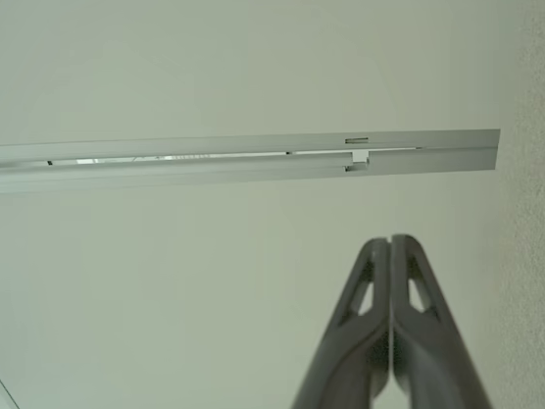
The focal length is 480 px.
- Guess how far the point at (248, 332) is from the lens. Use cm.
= 95
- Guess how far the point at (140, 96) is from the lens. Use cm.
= 74
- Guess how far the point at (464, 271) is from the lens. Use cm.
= 84
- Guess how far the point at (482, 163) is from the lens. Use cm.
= 72
